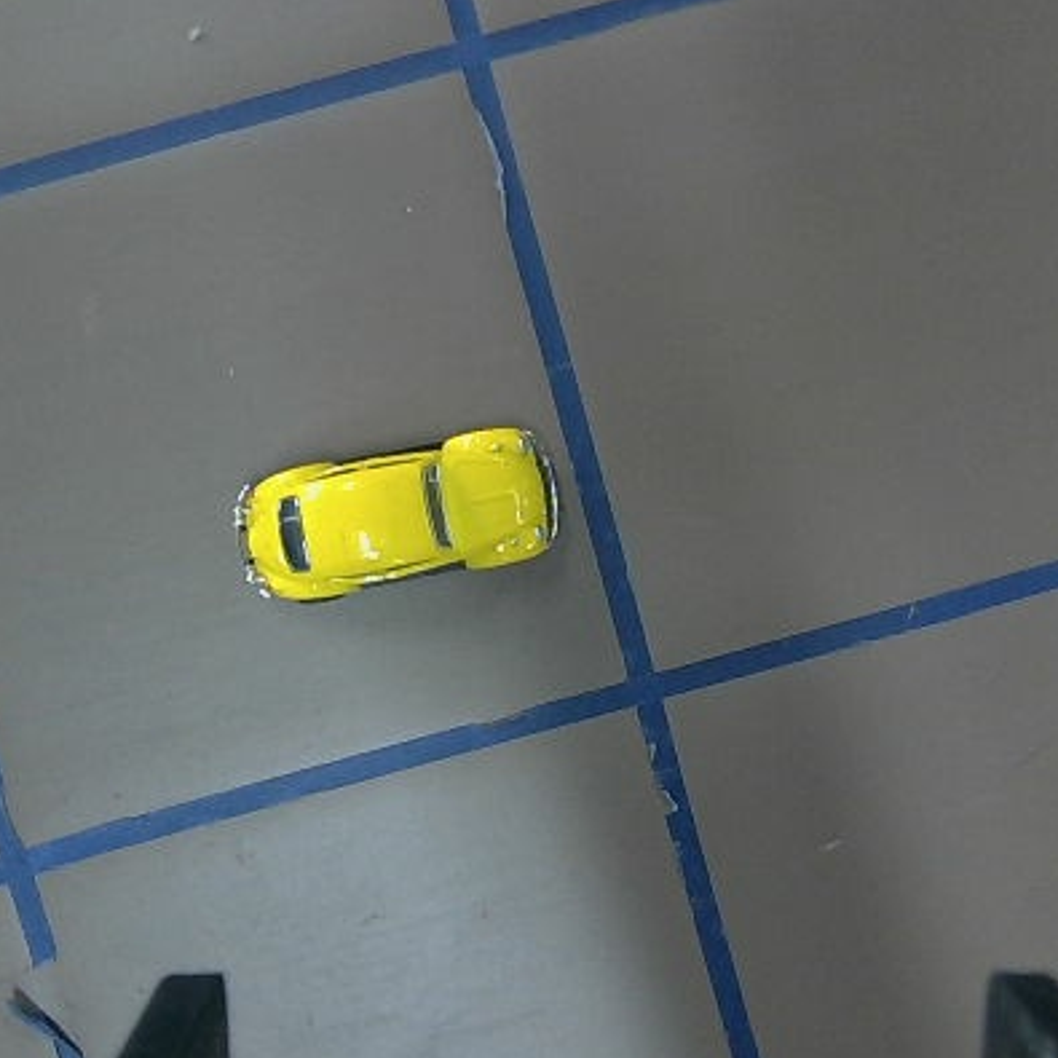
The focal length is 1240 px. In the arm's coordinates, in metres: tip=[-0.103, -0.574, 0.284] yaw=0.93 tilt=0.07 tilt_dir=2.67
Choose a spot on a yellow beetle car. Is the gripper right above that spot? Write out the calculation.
Yellow beetle car: at (328, 529)
Going straight down, the gripper lands at: (543, 681)
Offset right in the picture ≈ -0.074 m
Offset up in the picture ≈ 0.057 m
Picture right, in the arm's axes = (cos(yaw), sin(yaw)) = (cos(0.93), sin(0.93)) = (0.598, 0.802)
Picture up, in the arm's axes = (-sin(yaw), cos(yaw)) = (-0.802, 0.598)
Move = offset right * picture right + offset up * picture up = -0.074 * (0.598, 0.802) + 0.057 * (-0.802, 0.598) = (-0.090, -0.025) m
New position = tip + move = (-0.103, -0.574) + (-0.090, -0.025) = (-0.193, -0.599) m
Length of the move = sqrt((-0.090)^2 + (-0.025)^2) = 0.093 m
Lined up (within 0.02 m)? 0.093 >= 0.02, so no
